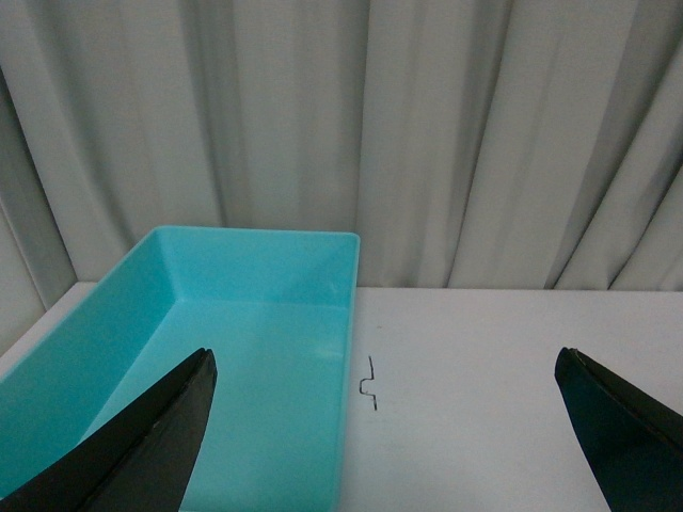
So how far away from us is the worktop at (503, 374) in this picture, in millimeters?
447

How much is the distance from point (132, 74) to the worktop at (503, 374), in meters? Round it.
0.49

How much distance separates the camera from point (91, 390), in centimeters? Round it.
39

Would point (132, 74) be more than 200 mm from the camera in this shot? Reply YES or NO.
YES

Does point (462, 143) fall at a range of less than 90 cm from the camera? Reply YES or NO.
YES

